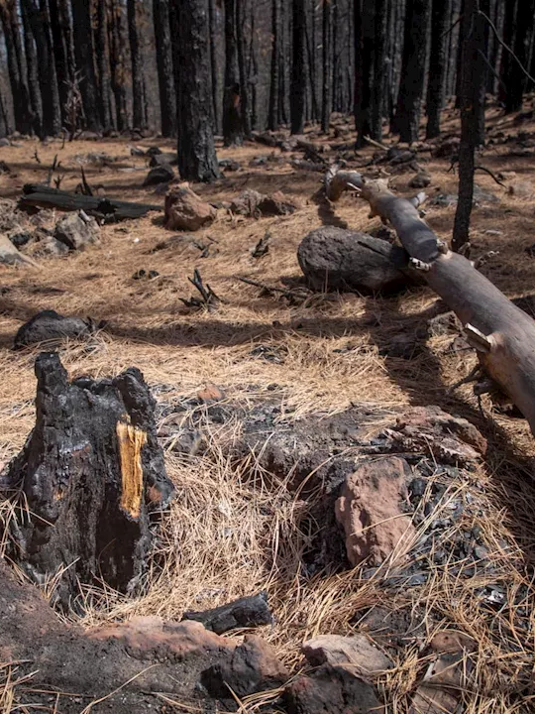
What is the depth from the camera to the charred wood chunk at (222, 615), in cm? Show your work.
Edge pixels: (182, 619), (267, 595)
Actual size parallel to the image plane ≈ 31.3 cm
Size in the image = √((267 − 182)² + (619 − 595)²) = 88 px
Focal length ≈ 590 px
Depth = focal length × actual size / size in the image = 590 × 31.3 / 88 = 209.9 cm
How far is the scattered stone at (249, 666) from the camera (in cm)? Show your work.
Edge pixels: (211, 696), (271, 646)
Actual size parallel to the image plane ≈ 23.8 cm
Size in the image = √((271 − 211)² + (696 − 646)²) = 78 px
Depth = focal length × actual size / size in the image = 590 × 23.8 / 78 = 180.0 cm
